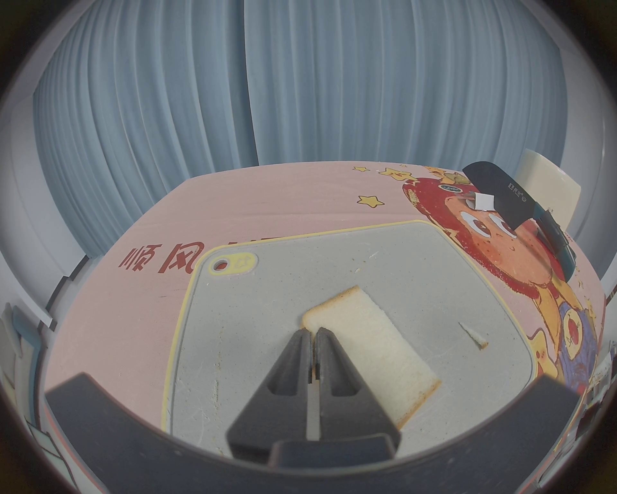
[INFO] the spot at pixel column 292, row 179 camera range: 29.6 cm
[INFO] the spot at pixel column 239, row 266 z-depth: 13.7 cm
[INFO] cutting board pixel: column 258, row 303
